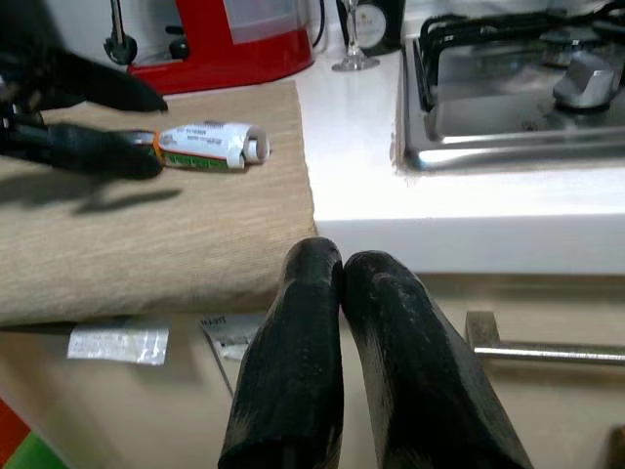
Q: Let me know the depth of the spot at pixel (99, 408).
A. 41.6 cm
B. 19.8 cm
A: A
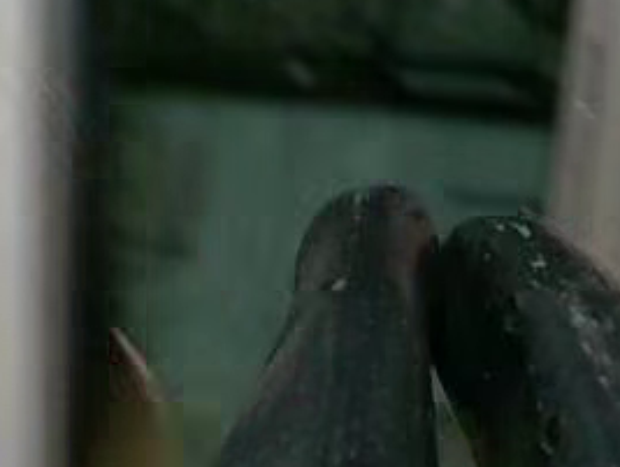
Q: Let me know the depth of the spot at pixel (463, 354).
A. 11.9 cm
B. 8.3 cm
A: B
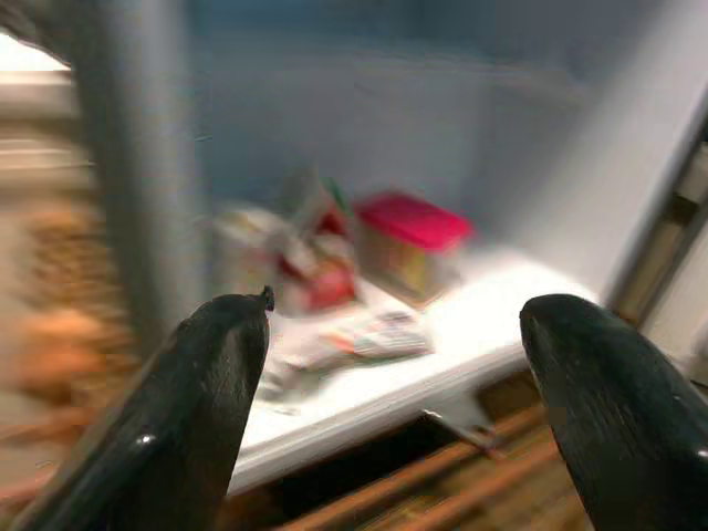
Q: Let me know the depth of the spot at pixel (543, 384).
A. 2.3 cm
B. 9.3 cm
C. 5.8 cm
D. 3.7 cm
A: B
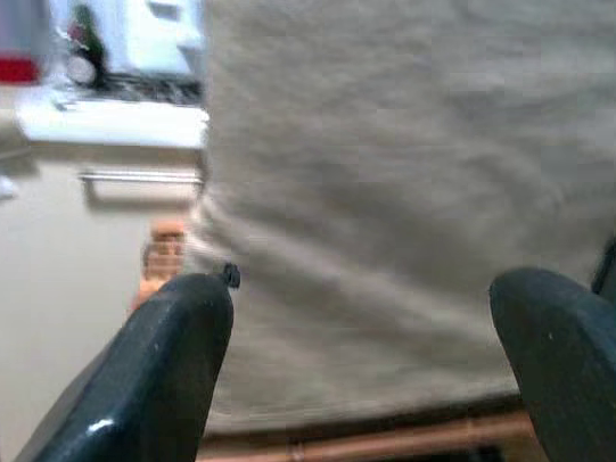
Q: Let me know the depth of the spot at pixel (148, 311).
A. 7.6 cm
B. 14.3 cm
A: A
